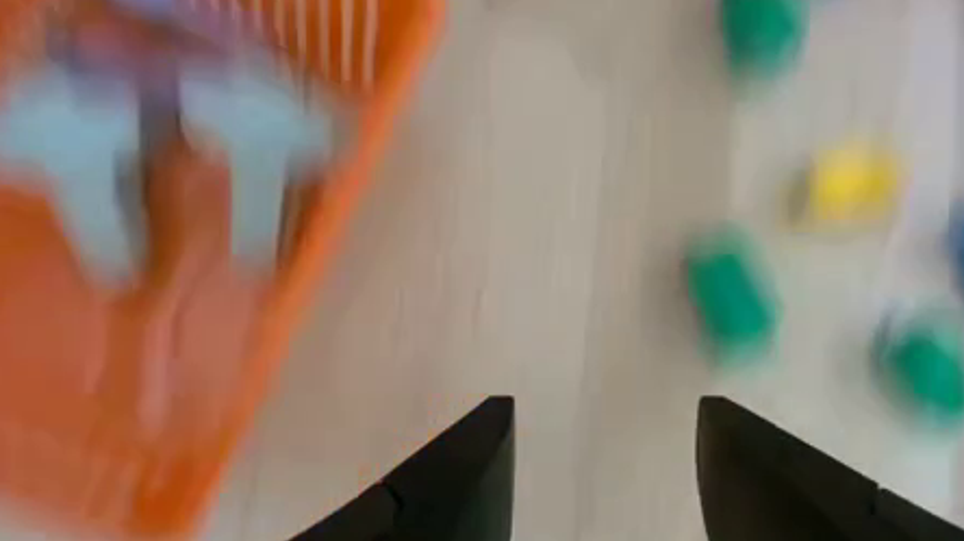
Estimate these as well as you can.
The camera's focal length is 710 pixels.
Q1. So is the basket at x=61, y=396 left of the fingers, or right of them?
A1. left

Q2. How far forward along the tool axis does the basket sit relative to the gripper's fingertips in cm?
A2. 7.8 centimeters

